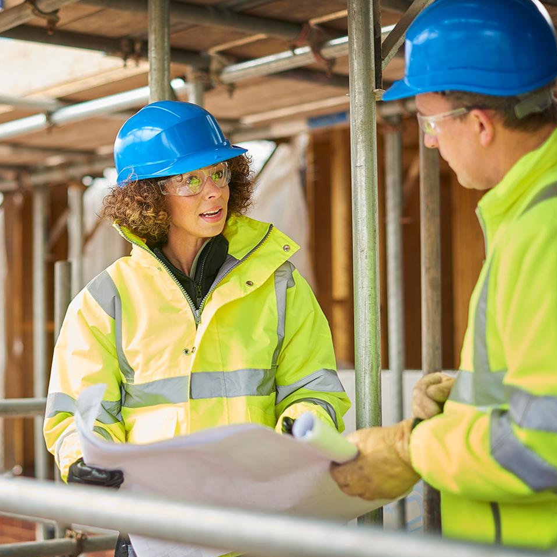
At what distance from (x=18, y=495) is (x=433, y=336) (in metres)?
3.42

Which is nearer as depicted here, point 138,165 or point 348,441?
point 348,441

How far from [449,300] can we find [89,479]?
7059mm

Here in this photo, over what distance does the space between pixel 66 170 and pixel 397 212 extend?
3737 mm

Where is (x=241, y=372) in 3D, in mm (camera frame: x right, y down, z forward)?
(-96, 244, 2509)

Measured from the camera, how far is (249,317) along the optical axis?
2576 mm

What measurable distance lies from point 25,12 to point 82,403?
8.13 feet

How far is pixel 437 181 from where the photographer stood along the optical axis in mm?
4982

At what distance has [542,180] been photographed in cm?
165

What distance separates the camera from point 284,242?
2.71 meters

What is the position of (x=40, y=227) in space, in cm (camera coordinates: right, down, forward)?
(-223, -48, 912)

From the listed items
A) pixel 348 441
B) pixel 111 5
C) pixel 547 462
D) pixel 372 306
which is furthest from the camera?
pixel 111 5

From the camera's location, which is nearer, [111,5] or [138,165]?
[138,165]

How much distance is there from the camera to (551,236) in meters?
1.54

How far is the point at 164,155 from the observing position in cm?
268

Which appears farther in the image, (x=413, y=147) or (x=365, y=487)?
(x=413, y=147)

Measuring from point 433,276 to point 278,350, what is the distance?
2338 mm

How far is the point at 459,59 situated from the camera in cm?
176

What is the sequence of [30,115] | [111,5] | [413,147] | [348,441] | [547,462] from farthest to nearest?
[413,147] > [30,115] > [111,5] > [348,441] > [547,462]

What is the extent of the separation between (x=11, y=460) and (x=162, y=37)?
24.8ft

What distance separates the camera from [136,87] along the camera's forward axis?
5885 mm

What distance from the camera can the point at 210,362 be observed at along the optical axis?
98.9 inches

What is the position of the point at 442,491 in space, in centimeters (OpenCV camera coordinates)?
(29, 38, 172)
